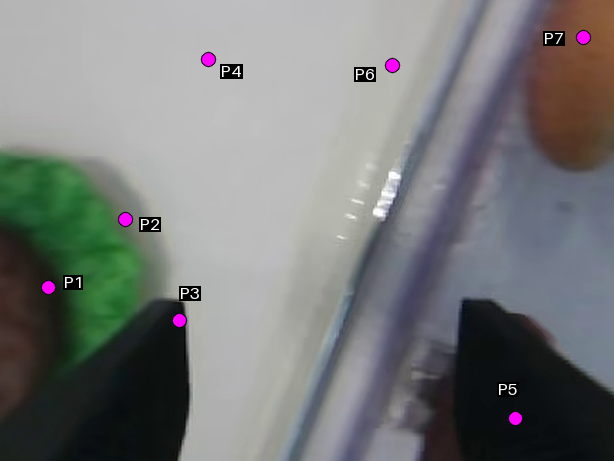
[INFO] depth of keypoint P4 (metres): 0.272
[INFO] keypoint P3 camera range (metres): 0.114
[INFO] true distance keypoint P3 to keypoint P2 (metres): 0.175
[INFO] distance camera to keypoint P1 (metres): 0.256
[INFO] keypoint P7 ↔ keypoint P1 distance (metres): 0.196
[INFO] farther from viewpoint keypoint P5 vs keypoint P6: keypoint P6
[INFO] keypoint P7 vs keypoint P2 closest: keypoint P7
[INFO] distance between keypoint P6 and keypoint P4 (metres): 0.072
